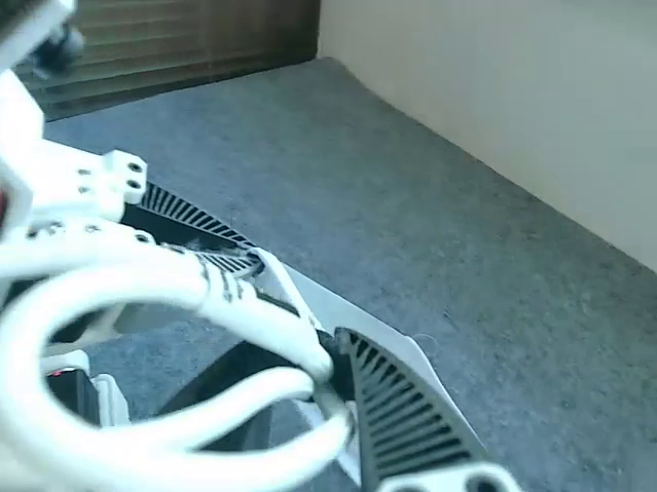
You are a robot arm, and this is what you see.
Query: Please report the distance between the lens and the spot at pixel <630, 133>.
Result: 46.5 cm
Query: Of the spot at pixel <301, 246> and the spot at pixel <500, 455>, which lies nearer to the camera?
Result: The spot at pixel <500, 455>
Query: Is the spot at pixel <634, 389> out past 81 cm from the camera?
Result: No
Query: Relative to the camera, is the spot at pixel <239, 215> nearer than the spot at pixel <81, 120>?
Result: Yes
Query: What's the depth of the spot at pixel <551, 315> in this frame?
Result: 43.1 cm
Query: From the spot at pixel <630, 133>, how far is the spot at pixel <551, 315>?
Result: 20.9 cm
